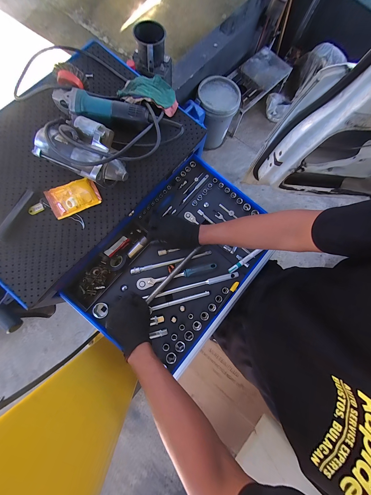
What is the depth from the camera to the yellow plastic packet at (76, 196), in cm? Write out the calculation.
Opposite edges: (50, 206), (96, 187)
True size across the line of sight ≈ 13.4 cm
Size in the image = sqrt((96 - 50)^2 + (206 - 187)^2) = 50 px
Focal length ≈ 190 px
Distance from the camera = focal length * true size / size in the image = 190 * 13.4 / 50 = 50.9 cm
